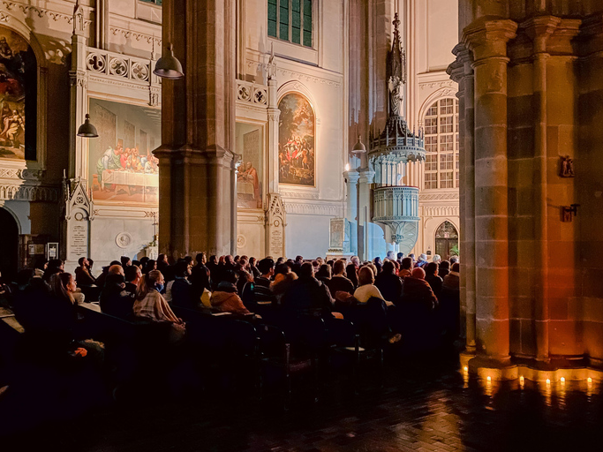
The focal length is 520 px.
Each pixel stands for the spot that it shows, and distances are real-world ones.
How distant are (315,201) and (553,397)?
17.4m

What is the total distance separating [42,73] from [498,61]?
1370 cm

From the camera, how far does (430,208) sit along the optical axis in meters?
24.8

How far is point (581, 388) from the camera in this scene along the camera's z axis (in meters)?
5.78

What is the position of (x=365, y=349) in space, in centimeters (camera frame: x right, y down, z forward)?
(75, 144, 613)

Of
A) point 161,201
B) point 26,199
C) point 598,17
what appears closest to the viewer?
point 598,17

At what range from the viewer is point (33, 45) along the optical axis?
1522 centimetres

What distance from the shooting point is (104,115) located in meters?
16.0

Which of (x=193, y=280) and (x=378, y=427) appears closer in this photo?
(x=378, y=427)

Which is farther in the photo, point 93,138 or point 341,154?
point 341,154

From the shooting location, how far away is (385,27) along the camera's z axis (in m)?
22.3

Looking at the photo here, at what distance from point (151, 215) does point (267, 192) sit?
4.91m

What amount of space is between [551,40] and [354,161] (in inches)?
651

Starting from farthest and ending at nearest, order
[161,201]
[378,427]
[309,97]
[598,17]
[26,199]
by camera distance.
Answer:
[309,97] > [26,199] > [161,201] > [598,17] > [378,427]

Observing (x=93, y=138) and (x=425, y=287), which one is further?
(x=93, y=138)

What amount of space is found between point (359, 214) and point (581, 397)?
55.3 ft

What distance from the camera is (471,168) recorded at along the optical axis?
679 cm

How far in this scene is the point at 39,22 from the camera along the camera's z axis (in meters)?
15.4

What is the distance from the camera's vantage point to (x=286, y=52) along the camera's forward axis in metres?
22.1

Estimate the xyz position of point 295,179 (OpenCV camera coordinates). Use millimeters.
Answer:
(-262, -1959, 22109)

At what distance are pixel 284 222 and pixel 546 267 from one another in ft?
48.6

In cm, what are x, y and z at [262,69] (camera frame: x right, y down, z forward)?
(-153, -619, 2065)

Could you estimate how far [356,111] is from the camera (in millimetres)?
23506
